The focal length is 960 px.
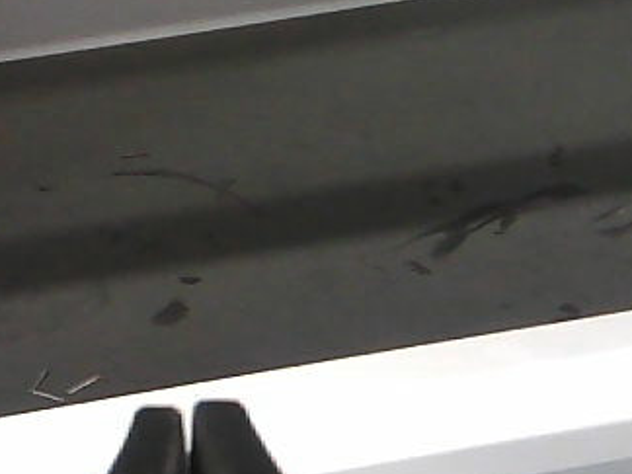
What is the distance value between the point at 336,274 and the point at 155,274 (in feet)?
0.340

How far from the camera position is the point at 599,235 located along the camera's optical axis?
54.8 centimetres

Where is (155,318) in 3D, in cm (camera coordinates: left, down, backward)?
(8.4, 4.3, -49.5)

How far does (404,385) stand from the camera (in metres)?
0.393

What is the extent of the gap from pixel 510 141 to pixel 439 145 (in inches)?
1.83

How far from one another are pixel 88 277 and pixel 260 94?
1.113 ft

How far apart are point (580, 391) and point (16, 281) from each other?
31.6 cm

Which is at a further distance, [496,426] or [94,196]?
[94,196]

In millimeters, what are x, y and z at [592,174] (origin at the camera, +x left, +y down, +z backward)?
(-169, -39, -624)

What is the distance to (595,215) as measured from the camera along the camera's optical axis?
1.875 ft

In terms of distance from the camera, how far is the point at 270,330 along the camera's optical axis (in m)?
0.478

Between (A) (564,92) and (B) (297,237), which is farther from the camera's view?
(A) (564,92)

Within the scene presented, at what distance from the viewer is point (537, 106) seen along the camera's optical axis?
0.748m

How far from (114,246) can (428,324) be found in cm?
20.7

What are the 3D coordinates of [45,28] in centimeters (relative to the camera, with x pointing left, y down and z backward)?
(29.6, -23.0, -102.2)

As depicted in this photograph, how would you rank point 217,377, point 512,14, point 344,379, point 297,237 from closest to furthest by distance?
1. point 344,379
2. point 217,377
3. point 297,237
4. point 512,14

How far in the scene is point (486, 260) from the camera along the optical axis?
53.1cm

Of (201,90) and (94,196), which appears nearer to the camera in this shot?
(94,196)

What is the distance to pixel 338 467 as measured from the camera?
362mm

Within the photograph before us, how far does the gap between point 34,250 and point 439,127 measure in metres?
0.313

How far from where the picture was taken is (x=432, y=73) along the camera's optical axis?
2.769ft

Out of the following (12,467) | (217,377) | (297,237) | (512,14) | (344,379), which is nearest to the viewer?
(12,467)

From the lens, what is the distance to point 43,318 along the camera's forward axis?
501mm
